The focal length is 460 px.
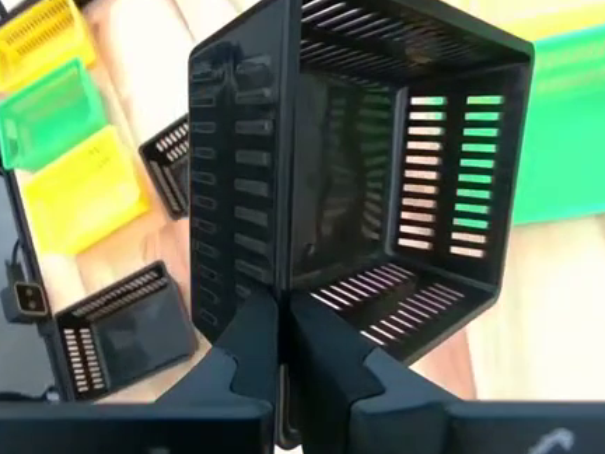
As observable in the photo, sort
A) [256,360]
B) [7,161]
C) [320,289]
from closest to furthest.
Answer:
[256,360] → [320,289] → [7,161]

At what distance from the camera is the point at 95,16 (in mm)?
674

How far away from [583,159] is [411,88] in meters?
0.19

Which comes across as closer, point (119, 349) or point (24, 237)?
point (119, 349)

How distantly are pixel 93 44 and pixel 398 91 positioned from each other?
58.4 centimetres

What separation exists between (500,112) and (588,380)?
19.5cm

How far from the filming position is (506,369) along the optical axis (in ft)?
1.01

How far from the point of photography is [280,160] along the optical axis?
0.10 m

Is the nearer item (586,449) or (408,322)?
(586,449)

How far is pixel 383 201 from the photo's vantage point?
0.23m

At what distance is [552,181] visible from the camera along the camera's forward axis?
1.122 feet

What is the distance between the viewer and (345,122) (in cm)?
20.3

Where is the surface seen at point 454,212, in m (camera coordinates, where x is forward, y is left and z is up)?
(0.218, -0.069, 0.007)

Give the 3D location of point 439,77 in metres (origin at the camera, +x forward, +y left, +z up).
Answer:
(0.215, -0.061, 0.068)

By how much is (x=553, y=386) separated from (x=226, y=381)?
0.30m

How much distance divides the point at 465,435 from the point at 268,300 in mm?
61

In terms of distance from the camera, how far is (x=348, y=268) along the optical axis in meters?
0.22

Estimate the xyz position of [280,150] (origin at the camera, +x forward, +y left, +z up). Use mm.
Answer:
(105, 5, 18)

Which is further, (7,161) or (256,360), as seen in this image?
(7,161)

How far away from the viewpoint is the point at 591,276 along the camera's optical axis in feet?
1.03

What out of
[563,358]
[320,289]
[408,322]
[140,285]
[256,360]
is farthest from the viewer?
[140,285]

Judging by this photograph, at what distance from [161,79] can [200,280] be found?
1.801 ft

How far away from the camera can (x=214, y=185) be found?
0.430ft
